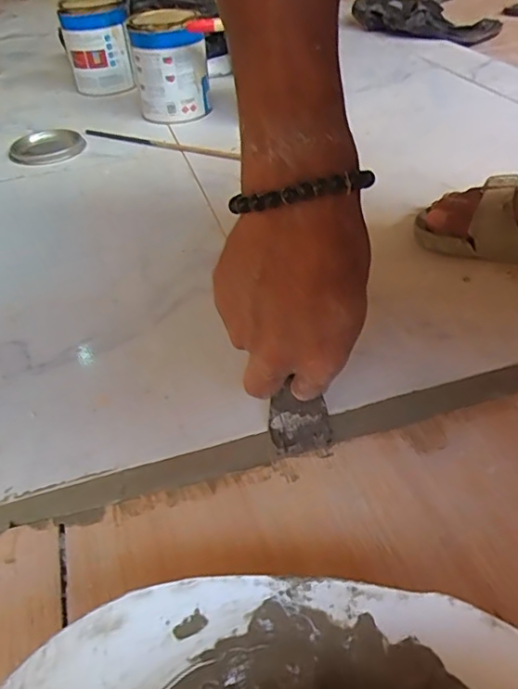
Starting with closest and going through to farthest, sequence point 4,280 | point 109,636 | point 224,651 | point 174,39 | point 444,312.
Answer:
point 109,636
point 224,651
point 444,312
point 4,280
point 174,39

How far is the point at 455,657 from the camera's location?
0.215 metres

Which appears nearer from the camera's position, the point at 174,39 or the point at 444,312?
the point at 444,312

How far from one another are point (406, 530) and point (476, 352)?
15.1cm

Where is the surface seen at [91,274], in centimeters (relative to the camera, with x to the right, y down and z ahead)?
(-16.2, -6.7, 52.0)

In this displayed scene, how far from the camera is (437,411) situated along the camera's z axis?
15.74 inches

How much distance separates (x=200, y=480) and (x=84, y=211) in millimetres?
377

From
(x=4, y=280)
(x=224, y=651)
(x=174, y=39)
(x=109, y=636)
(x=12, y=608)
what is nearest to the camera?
(x=109, y=636)

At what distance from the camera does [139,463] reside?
0.355 meters

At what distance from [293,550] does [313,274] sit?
17.0 centimetres

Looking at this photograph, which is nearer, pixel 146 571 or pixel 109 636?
pixel 109 636

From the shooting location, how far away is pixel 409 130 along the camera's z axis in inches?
29.58

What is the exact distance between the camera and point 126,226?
58.4 centimetres

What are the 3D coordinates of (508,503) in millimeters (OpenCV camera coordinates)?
(155, 99, 343)

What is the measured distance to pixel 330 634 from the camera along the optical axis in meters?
0.242

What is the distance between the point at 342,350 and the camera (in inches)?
10.59

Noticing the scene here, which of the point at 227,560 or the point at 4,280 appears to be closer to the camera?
the point at 227,560

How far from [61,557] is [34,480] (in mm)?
51

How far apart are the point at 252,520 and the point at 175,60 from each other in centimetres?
65.4

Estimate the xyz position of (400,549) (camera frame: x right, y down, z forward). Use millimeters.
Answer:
(84, 121, 326)

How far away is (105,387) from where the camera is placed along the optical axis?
1.329 feet

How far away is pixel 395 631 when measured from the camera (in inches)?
9.11

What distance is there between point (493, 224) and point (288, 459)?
0.284 m
